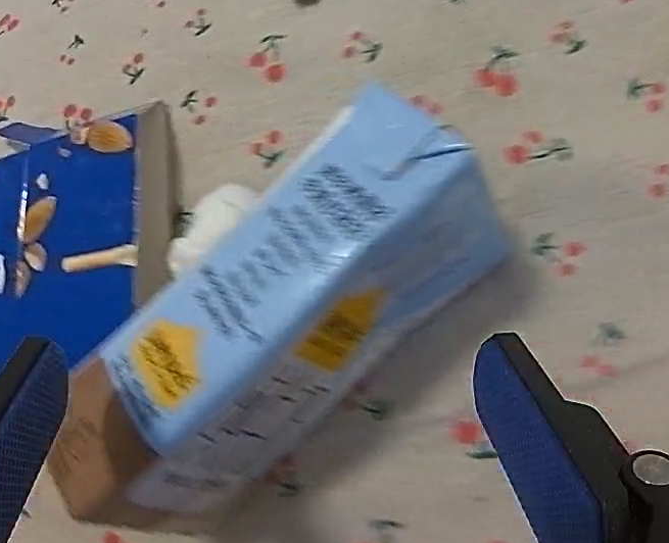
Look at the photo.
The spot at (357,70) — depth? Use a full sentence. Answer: The camera is separated from the spot at (357,70) by 193 mm.
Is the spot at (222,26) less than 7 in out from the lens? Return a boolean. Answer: false
